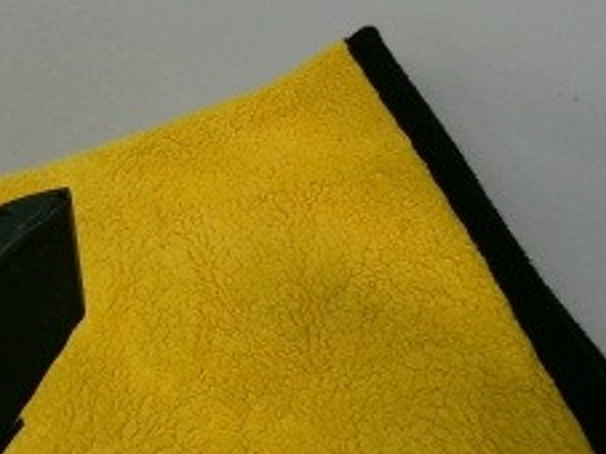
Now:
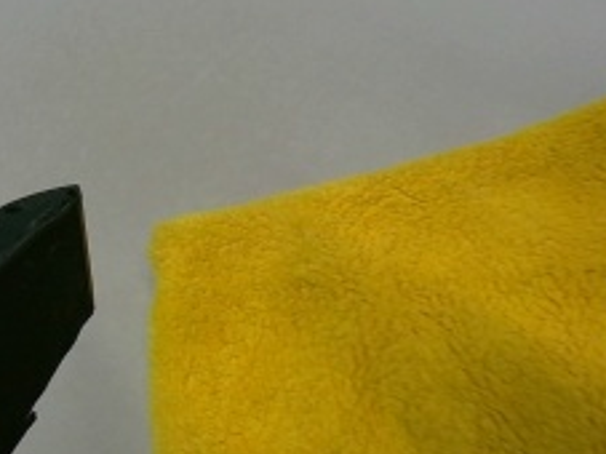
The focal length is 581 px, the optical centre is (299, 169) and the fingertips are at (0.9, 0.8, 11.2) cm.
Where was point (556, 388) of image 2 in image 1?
[265, 273]
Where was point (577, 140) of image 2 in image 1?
[314, 81]
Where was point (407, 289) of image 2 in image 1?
[165, 216]
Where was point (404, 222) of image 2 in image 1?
[172, 165]
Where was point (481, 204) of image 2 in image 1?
[238, 143]
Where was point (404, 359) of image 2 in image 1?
[149, 268]
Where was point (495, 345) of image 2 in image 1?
[226, 249]
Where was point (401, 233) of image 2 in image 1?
[169, 173]
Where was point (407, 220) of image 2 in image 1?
[174, 162]
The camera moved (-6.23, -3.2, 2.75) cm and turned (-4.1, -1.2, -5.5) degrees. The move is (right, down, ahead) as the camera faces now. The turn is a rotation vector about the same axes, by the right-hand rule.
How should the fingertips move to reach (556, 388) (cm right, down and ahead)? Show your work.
Match in image 1: (265, 273)
Lens distortion: small
With the camera's turn undone = (265, 273) rotated by (4.1, 1.2, 5.5) degrees = (270, 227)
Disparity in x = 270 - 556 = -286 px
Pixels from centre = 270 - 299 = -29 px
Depth = (focal length * move right - pixels from centre * move ahead) / disparity = (581 * (-6.23) - (-29) * 2.75) / (-286) = (-3619.63 - (-79.75)) / (-286) = -3539.88 / (-286) = 12.4 cm
Right of the camera = (x - centre x) * depth / focal length = (556 - 299) * 12.4 / 581 = 5.5 cm
Down from the camera = (y - centre y) * depth / focal length = (388 - 169) * 12.4 / 581 = 4.7 cm
From the fingertips = (right, down, depth) - fingertips = (5.5, 4.7, 12.4) - (0.9, 0.8, 11.2) = (4.6, 3.9, 1.2) cm
Between the fingers? no
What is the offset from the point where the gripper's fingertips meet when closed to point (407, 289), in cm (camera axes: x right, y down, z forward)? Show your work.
Match in image 1: (165, 216)
Lens distortion: small
With the camera's turn undone = (165, 216) rotated by (4.1, 1.2, 5.5) degrees = (176, 162)
Disparity in x = 176 - 407 = -231 px
Pixels from centre = 176 - 299 = -123 px
Depth = (focal length * move right - pixels from centre * move ahead) / disparity = (581 * (-6.23) - (-123) * 2.75) / (-231) = (-3619.63 - (-338.25)) / (-231) = -3281.38 / (-231) = 14.2 cm
Right of the camera = (x - centre x) * depth / focal length = (407 - 299) * 14.2 / 581 = 2.6 cm
Down from the camera = (y - centre y) * depth / focal length = (289 - 169) * 14.2 / 581 = 2.9 cm
From the fingertips = (right, down, depth) - fingertips = (2.6, 2.9, 14.2) - (0.9, 0.8, 11.2) = (1.7, 2.1, 3.0) cm
Between the fingers? no
